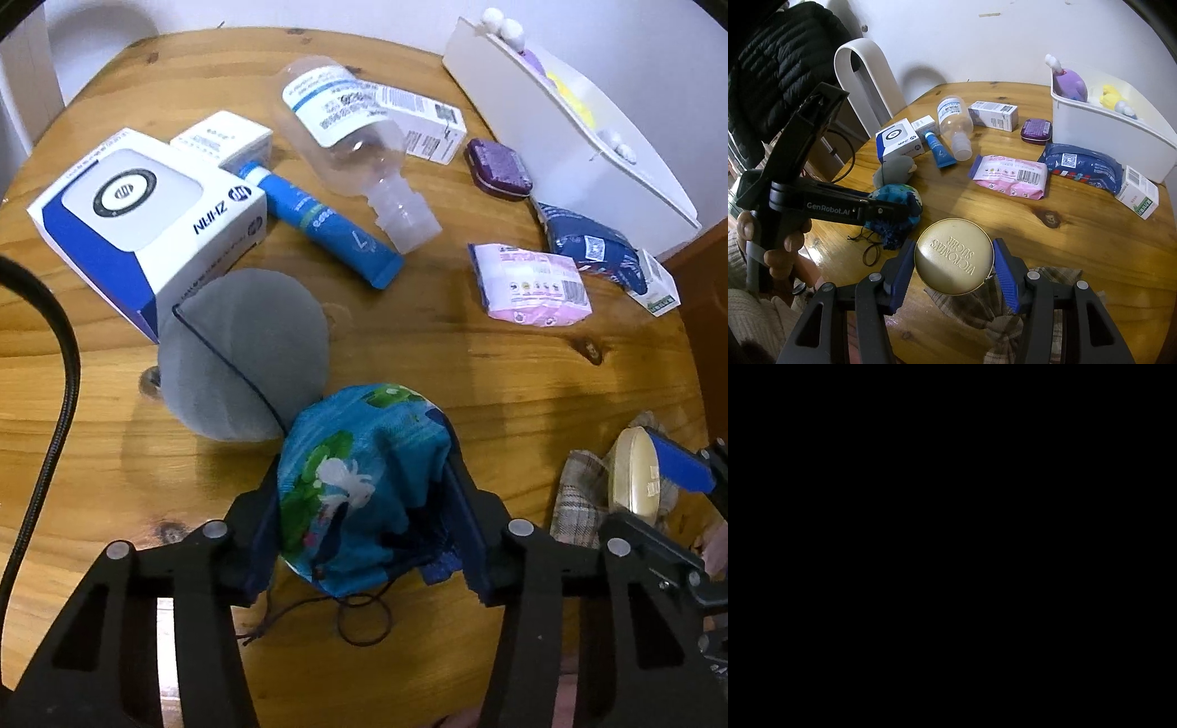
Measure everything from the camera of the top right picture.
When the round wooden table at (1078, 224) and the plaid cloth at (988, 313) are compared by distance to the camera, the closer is the plaid cloth.
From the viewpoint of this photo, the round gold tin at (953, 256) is ninety-nine millimetres away.
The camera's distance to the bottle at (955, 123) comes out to two hundred forty-eight millimetres.
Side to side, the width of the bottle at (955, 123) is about fifty-three millimetres.
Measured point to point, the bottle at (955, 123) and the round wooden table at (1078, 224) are two hundred seventeen millimetres apart.
